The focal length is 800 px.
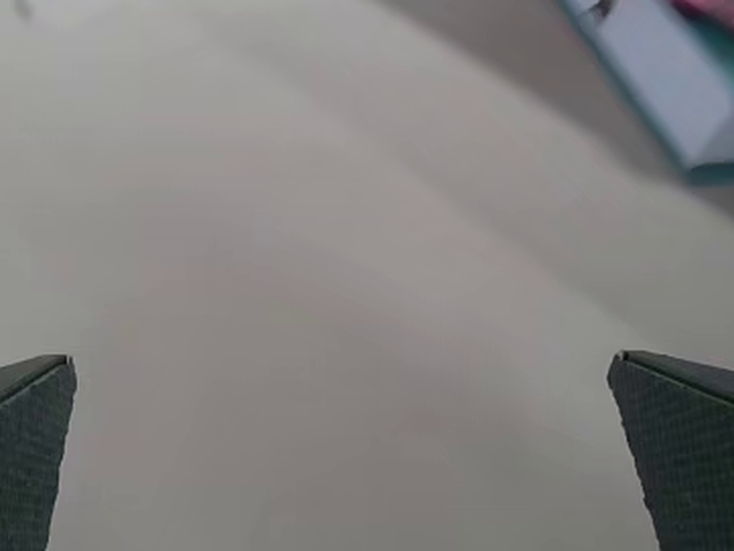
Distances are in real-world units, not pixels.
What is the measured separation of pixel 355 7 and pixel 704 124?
104mm

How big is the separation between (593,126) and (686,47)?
0.100 feet

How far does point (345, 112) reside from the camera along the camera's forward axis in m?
0.22

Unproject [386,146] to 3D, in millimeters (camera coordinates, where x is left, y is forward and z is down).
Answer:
(-5, 214, -34)

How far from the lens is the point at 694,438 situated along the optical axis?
0.289 feet

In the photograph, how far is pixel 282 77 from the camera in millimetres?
224

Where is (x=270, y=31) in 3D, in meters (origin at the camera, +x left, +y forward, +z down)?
(0.028, 0.234, -0.071)

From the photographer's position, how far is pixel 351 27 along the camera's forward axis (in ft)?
0.79

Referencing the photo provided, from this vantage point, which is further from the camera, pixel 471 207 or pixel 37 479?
pixel 471 207

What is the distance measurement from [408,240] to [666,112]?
3.60 inches

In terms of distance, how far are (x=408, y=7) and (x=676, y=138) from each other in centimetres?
8.7

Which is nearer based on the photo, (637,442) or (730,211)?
(637,442)

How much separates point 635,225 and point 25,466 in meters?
0.17

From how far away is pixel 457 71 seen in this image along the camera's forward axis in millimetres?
237

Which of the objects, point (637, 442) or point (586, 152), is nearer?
point (637, 442)

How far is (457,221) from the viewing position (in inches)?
7.95

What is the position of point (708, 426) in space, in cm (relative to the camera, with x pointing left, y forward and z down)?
(-3.5, 8.6, 1.6)

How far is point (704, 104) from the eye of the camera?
223 mm

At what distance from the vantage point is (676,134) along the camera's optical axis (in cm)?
23.3

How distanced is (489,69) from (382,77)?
0.107 ft

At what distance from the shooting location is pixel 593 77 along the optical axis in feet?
0.80
